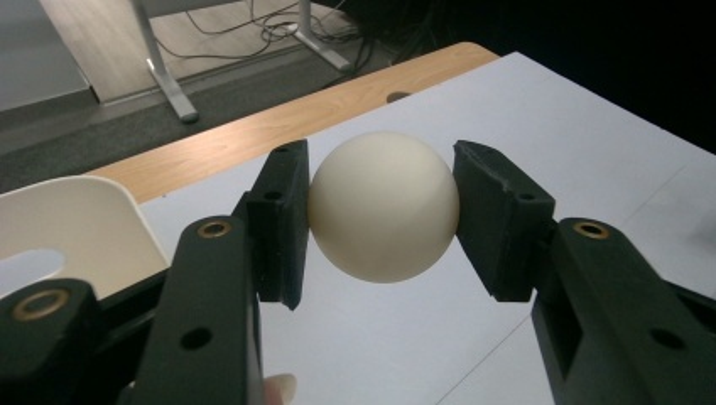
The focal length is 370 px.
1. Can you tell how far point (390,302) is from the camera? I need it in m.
The camera is 0.308m from point (390,302).
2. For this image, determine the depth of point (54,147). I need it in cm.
Around 140.5cm.
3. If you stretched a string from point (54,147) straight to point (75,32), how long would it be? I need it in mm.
Roughly 1023mm in a straight line.
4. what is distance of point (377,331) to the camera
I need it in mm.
291mm, roughly.
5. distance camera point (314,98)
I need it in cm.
It's about 54.3cm away.
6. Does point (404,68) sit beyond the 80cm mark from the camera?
No
